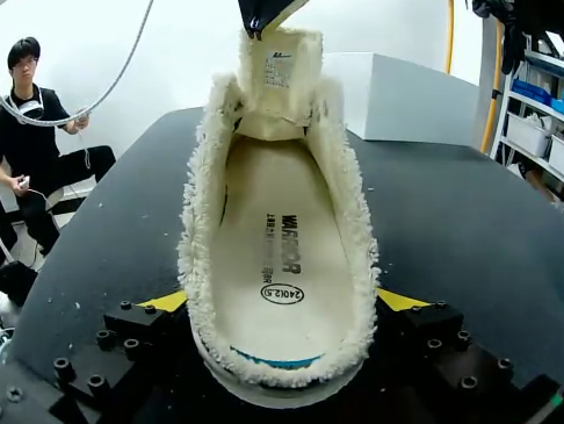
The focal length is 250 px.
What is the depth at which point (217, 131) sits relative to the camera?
103 mm

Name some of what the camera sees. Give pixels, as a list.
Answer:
- upturned tongue (280, 71)

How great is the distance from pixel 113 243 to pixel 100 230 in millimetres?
28

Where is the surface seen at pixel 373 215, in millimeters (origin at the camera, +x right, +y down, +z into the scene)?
(75, 3, 192)

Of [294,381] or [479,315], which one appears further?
[479,315]

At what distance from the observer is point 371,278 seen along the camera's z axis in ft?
0.281

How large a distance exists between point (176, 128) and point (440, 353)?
0.492 meters

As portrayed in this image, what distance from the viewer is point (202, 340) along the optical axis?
69 mm

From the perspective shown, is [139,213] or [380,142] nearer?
[139,213]

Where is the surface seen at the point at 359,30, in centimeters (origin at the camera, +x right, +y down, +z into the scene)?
(49.4, -116.1, 119.9)

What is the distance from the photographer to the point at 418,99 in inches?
13.21

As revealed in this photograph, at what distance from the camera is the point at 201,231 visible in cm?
8.9

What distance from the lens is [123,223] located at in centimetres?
17.5

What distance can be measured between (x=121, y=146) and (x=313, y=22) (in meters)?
1.496

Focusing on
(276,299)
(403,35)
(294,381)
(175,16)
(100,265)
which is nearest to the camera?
(294,381)

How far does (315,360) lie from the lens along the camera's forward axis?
0.228ft

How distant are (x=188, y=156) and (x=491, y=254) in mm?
346

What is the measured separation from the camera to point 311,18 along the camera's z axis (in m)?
1.183
